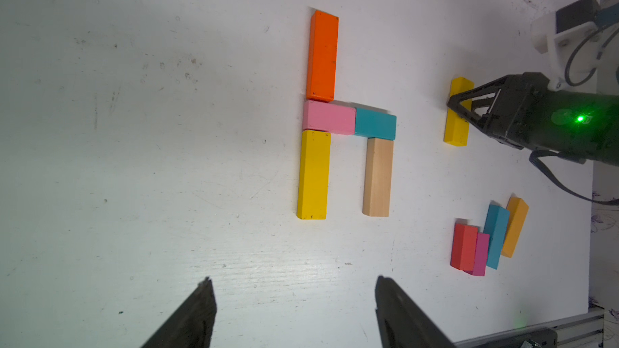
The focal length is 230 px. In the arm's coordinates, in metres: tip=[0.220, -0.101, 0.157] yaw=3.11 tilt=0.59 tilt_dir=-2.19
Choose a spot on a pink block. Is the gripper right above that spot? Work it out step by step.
Pink block: pixel (326, 117)
Spot straight below the gripper: (249, 215)
Offset right in the picture ≈ 0.080 m
Offset up in the picture ≈ 0.096 m
Picture right, in the arm's axes = (cos(yaw), sin(yaw)) = (cos(3.11), sin(3.11)) = (-1.000, 0.032)
Picture up, in the arm's axes = (-sin(yaw), cos(yaw)) = (-0.032, -1.000)
Move = offset right × picture right + offset up × picture up = 0.080 × (-1.000, 0.032) + 0.096 × (-0.032, -1.000) = (-0.083, -0.093) m
New position = tip + move = (0.220, -0.101) + (-0.083, -0.093) = (0.137, -0.194) m
Length of the move = √((-0.083)² + (-0.093)²) = 0.125 m
Lined up (within 0.02 m)? 0.125 ≥ 0.02, so no
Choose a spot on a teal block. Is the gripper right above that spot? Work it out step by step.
Teal block: pixel (374, 123)
Spot straight below the gripper: (249, 215)
Offset right in the picture ≈ 0.142 m
Offset up in the picture ≈ 0.094 m
Picture right, in the arm's axes = (cos(yaw), sin(yaw)) = (cos(3.11), sin(3.11)) = (-1.000, 0.032)
Picture up, in the arm's axes = (-sin(yaw), cos(yaw)) = (-0.032, -1.000)
Move = offset right × picture right + offset up × picture up = 0.142 × (-1.000, 0.032) + 0.094 × (-0.032, -1.000) = (-0.145, -0.089) m
New position = tip + move = (0.220, -0.101) + (-0.145, -0.089) = (0.075, -0.190) m
Length of the move = √((-0.145)² + (-0.089)²) = 0.170 m
Lined up (within 0.02 m)? 0.170 ≥ 0.02, so no
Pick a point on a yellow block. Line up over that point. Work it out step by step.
Yellow block: pixel (315, 144)
Spot straight below the gripper: (249, 215)
Offset right in the picture ≈ 0.067 m
Offset up in the picture ≈ 0.068 m
Picture right, in the arm's axes = (cos(yaw), sin(yaw)) = (cos(3.11), sin(3.11)) = (-1.000, 0.032)
Picture up, in the arm's axes = (-sin(yaw), cos(yaw)) = (-0.032, -1.000)
Move = offset right × picture right + offset up × picture up = 0.067 × (-1.000, 0.032) + 0.068 × (-0.032, -1.000) = (-0.069, -0.066) m
New position = tip + move = (0.220, -0.101) + (-0.069, -0.066) = (0.151, -0.167) m
Length of the move = √((-0.069)² + (-0.066)²) = 0.095 m
Already lined up (within 0.02 m)? 0.095 ≥ 0.02, so no
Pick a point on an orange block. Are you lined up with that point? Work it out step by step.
Orange block: pixel (324, 24)
Spot straight below the gripper: (249, 215)
Offset right in the picture ≈ 0.078 m
Offset up in the picture ≈ 0.192 m
Picture right, in the arm's axes = (cos(yaw), sin(yaw)) = (cos(3.11), sin(3.11)) = (-1.000, 0.032)
Picture up, in the arm's axes = (-sin(yaw), cos(yaw)) = (-0.032, -1.000)
Move = offset right × picture right + offset up × picture up = 0.078 × (-1.000, 0.032) + 0.192 × (-0.032, -1.000) = (-0.084, -0.190) m
New position = tip + move = (0.220, -0.101) + (-0.084, -0.190) = (0.136, -0.291) m
Length of the move = √((-0.084)² + (-0.190)²) = 0.208 m
Lined up (within 0.02 m)? 0.208 ≥ 0.02, so no
